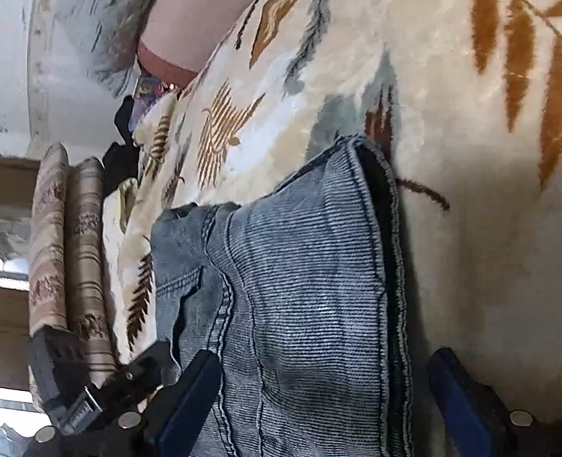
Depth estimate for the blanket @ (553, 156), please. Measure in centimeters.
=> 6.5 cm
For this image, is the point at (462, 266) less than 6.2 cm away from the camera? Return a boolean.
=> False
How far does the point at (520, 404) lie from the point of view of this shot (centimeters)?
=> 6.0 cm
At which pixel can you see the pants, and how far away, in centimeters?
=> (310, 326), 11.6 cm
